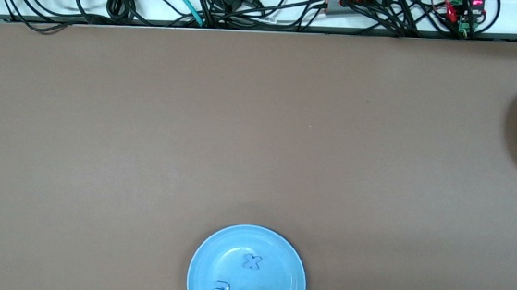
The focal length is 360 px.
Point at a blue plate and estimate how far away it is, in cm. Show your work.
Location: (245, 277)
Edges: (187, 284), (305, 284)
Size in the image = 305 - 187 = 118 px
Real size ≈ 20.0 cm
Depth = focal length * real size / size in the image = 360 * 20.0 / 118 = 61.0 cm
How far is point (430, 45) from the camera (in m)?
0.633
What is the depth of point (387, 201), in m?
0.624
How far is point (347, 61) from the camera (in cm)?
63.8
